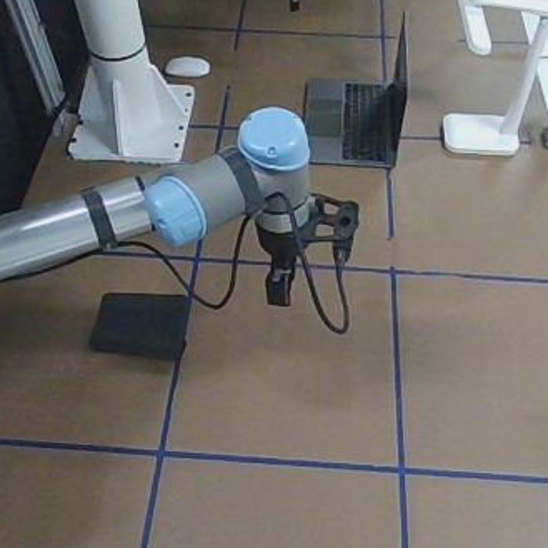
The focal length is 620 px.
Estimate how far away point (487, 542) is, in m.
0.944
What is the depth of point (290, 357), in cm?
112.5
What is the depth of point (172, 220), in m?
0.658
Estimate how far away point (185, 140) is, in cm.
144.1
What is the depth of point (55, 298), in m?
1.198
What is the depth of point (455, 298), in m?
1.201
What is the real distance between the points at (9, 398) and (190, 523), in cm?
39.7
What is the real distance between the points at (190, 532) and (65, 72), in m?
1.031
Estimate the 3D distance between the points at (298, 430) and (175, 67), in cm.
102.0
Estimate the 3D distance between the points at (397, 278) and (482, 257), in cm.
18.8
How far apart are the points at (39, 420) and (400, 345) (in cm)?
65.4
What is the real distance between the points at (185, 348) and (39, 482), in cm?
32.6
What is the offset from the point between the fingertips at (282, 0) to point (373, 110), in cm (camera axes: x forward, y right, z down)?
14.2, 22.6, 20.4
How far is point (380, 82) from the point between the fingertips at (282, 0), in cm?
34.6
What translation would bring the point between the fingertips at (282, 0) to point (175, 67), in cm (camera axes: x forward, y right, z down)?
22.7, -27.4, 6.9
